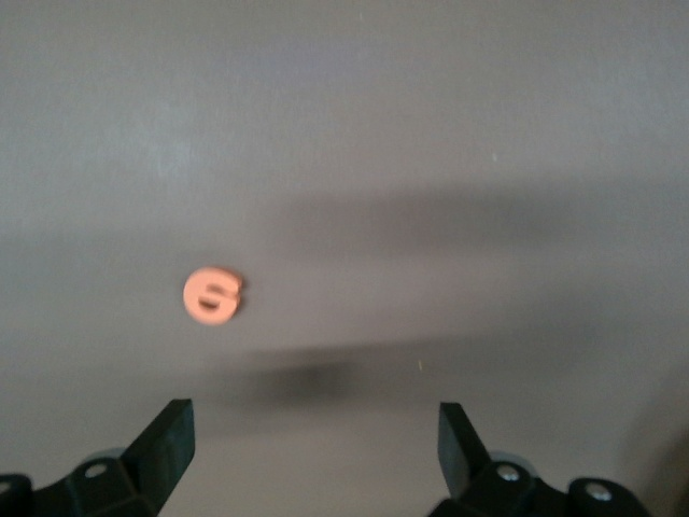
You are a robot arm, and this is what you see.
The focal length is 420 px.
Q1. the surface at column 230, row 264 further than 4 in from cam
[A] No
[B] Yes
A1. B

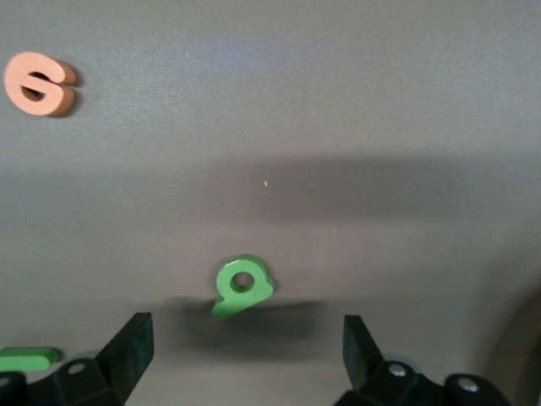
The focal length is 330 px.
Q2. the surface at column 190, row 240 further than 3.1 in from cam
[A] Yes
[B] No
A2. A

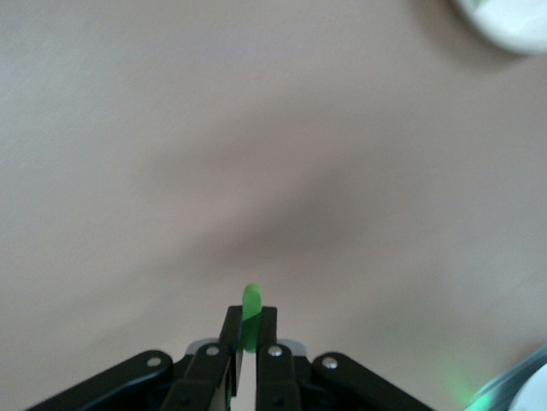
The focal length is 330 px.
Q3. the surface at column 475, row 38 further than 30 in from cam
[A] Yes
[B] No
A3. B

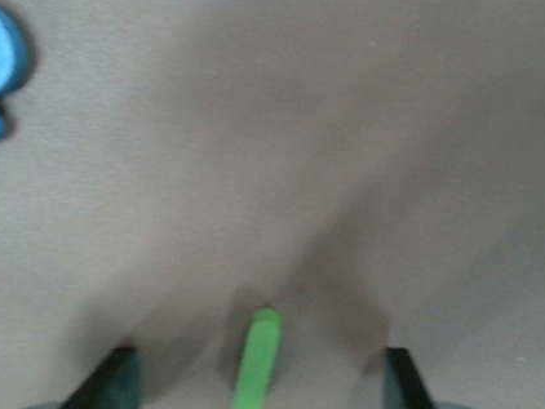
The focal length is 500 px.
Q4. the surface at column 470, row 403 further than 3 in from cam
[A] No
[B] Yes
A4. B

